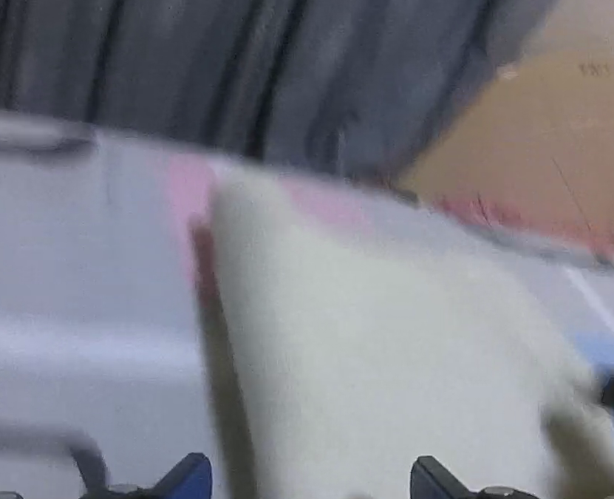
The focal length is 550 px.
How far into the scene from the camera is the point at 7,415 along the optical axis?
18.9cm

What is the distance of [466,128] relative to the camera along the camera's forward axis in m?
1.38

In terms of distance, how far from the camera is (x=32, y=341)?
8.83 inches

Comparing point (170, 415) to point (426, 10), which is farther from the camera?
point (426, 10)

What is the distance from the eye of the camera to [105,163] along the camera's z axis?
1.258ft

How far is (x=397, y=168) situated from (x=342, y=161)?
0.483 ft

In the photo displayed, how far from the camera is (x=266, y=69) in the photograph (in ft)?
3.93

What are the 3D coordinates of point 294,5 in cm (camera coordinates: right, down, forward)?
(-2.8, -54.4, 113.9)

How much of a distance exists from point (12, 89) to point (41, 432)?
1.08m

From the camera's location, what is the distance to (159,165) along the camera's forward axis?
0.41 m

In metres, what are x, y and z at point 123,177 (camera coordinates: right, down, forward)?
(-0.130, -0.054, 0.377)

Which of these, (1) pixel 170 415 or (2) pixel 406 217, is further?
(2) pixel 406 217

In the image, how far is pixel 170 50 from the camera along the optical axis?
112.9cm

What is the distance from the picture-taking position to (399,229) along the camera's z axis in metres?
0.46

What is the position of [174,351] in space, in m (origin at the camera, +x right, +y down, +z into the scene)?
(-0.063, 0.047, 0.253)

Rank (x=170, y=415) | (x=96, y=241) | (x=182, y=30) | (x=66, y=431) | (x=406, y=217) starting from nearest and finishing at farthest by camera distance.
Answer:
(x=66, y=431), (x=170, y=415), (x=96, y=241), (x=406, y=217), (x=182, y=30)

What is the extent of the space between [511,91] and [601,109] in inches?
13.06

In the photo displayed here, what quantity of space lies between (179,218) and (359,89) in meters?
0.94

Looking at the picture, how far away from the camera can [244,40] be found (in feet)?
3.83

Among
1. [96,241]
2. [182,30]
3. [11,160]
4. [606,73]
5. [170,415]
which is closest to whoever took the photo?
[170,415]

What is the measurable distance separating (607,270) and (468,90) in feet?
2.53

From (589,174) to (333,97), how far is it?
2.873 ft

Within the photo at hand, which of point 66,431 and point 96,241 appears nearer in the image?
point 66,431
